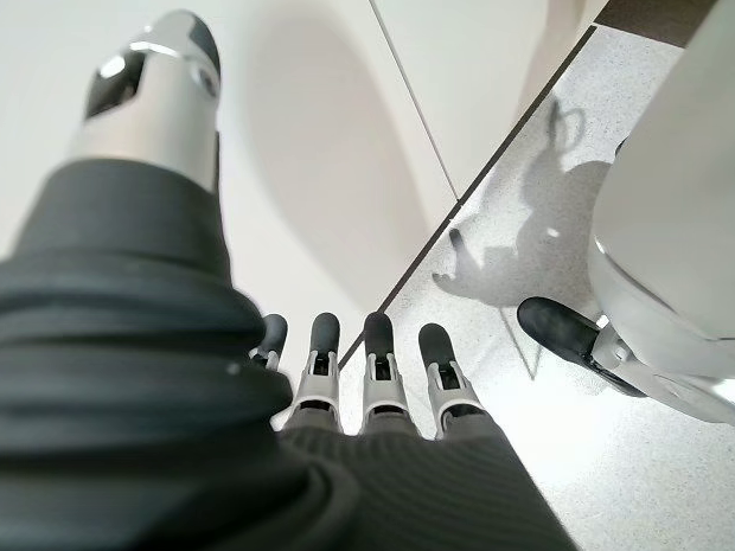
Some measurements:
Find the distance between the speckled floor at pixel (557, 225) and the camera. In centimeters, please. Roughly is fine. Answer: 64
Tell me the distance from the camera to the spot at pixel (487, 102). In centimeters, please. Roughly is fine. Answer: 49
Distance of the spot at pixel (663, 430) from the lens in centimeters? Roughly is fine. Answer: 59
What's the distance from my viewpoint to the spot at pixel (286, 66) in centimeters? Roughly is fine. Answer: 25
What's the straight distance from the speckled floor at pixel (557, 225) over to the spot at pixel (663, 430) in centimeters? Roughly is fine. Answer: 32
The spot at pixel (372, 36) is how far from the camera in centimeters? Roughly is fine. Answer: 29
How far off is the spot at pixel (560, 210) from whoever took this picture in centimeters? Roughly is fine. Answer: 64
